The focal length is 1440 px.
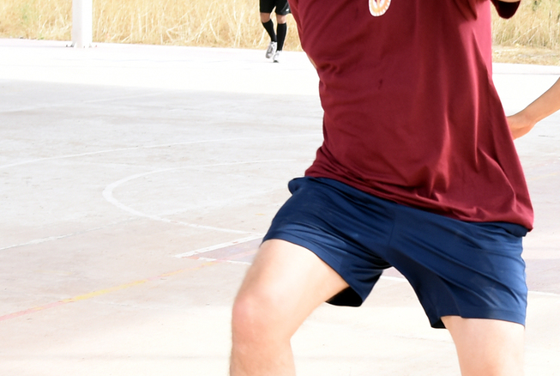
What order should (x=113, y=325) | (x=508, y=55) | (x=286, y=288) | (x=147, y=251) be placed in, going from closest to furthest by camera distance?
(x=286, y=288) < (x=113, y=325) < (x=147, y=251) < (x=508, y=55)

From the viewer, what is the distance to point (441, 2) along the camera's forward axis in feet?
10.5

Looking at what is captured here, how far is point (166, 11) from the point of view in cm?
2455

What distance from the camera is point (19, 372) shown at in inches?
205

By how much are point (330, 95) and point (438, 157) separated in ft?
1.06

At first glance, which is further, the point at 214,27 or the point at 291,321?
the point at 214,27

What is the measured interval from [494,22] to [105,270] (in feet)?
53.3

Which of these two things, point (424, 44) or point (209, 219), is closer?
point (424, 44)

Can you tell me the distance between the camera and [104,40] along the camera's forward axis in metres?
24.2

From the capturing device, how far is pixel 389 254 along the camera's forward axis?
3.31 m

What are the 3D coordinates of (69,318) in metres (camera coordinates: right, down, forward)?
(-0.86, 0.53, 5.93)

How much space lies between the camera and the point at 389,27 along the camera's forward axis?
322cm

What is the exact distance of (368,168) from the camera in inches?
133

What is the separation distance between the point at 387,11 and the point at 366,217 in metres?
0.48

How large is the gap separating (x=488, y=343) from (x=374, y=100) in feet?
2.01

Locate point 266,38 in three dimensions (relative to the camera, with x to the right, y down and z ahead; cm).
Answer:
(-21, -237, 2299)

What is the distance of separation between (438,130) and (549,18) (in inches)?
801

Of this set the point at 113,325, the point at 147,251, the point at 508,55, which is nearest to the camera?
the point at 113,325

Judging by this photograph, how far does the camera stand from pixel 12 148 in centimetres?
1093

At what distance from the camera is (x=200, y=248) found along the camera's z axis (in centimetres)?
735

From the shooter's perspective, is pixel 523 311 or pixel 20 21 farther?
pixel 20 21

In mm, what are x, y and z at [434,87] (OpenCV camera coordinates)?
(348, -227, 3240)

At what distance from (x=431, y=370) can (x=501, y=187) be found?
2003 mm
